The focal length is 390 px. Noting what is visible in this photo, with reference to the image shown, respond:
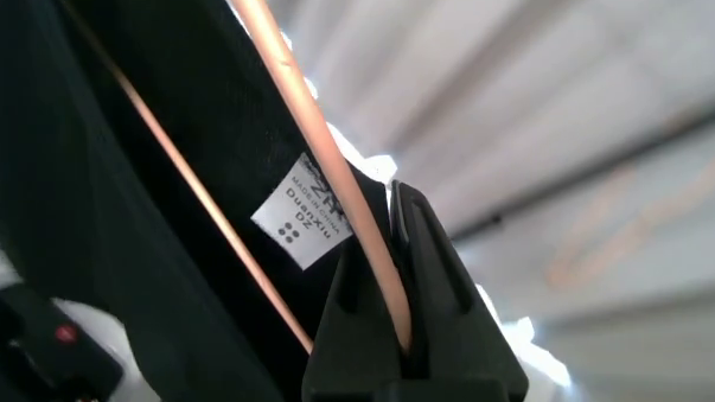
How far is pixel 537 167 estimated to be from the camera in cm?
102.3

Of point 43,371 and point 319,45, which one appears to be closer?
point 43,371

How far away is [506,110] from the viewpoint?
98.7 cm

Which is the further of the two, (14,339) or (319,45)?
(319,45)

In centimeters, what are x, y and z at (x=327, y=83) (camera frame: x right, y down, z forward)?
(-9.9, -39.4, 129.3)

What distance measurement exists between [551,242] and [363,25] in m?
0.822

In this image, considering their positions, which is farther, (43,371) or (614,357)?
(614,357)

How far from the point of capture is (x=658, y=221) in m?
0.894

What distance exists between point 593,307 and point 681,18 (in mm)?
813

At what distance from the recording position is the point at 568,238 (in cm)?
106.1

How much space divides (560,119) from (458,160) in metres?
0.318

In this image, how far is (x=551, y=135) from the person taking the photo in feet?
3.113

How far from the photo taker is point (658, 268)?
957 millimetres

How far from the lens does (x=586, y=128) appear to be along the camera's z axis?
88.9 centimetres

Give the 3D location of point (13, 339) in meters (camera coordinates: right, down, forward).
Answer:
(-0.650, 0.263, 0.711)

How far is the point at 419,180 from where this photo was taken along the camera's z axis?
1.298 m

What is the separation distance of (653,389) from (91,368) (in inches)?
62.46

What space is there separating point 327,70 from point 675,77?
905mm

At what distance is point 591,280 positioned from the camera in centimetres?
109.2

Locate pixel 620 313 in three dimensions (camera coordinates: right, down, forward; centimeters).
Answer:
(76.9, 32.9, 110.4)

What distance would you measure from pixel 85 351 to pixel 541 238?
114.1cm
